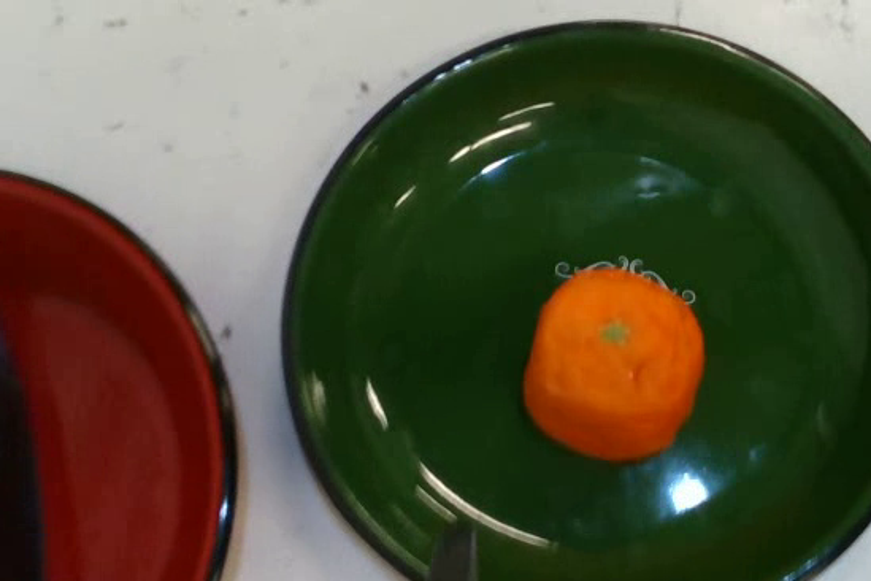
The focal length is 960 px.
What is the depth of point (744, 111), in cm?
37.1
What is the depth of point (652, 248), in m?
0.37
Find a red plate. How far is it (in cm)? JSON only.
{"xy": [111, 478], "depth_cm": 35.9}
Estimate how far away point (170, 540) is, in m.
0.35
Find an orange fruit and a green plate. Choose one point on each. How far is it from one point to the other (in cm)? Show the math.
Orange fruit: at (614, 362), depth ≈ 31.1 cm
Green plate: at (414, 270), depth ≈ 37.4 cm
Gap in the image plane ≈ 8.0 cm
Depth gap = 37.4 − 31.1 = 6.3 cm
Total distance = √(gap in the image plane² + depth gap²) = √(8.0² + 6.3²) = 10.2 cm
